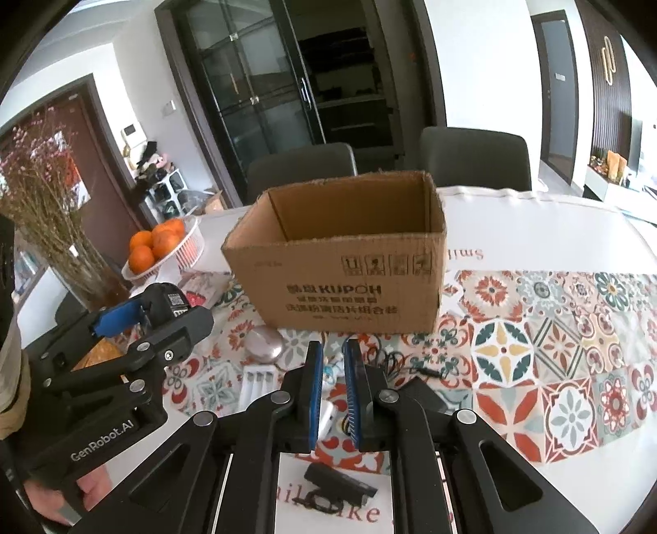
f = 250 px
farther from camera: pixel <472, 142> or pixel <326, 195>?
pixel <472, 142>
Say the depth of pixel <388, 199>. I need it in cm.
around 32.5 centimetres
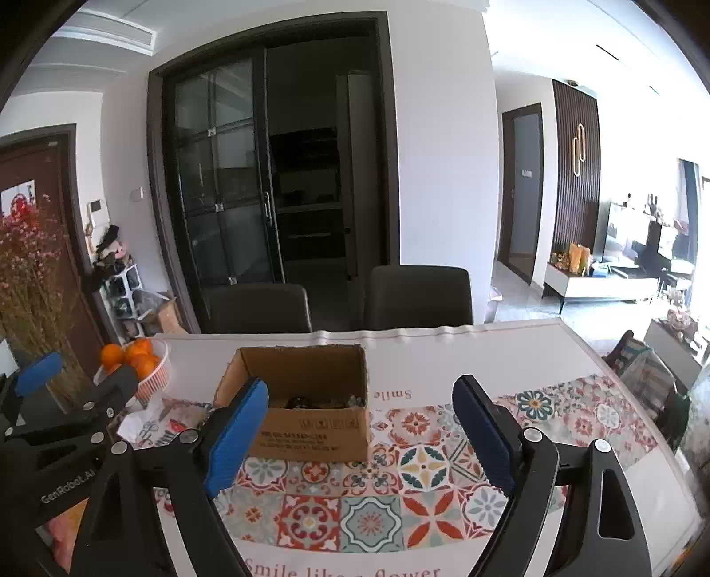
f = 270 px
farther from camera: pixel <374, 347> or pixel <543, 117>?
pixel <543, 117>
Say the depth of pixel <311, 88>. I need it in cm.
around 250.2 centimetres
